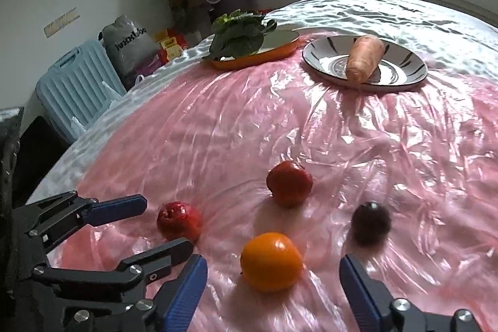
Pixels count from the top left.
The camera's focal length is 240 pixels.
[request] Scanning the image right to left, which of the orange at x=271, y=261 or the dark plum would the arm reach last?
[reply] the orange
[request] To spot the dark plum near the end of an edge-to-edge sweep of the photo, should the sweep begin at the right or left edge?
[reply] left
